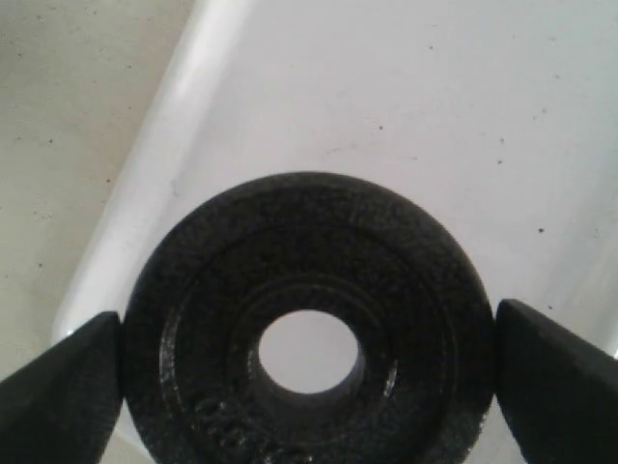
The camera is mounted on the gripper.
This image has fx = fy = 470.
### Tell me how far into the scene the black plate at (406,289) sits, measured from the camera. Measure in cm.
10.4 centimeters

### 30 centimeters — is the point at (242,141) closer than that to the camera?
yes

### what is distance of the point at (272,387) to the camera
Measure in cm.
7.9 centimeters

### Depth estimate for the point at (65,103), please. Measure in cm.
22.8 centimeters

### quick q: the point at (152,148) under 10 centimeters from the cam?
no

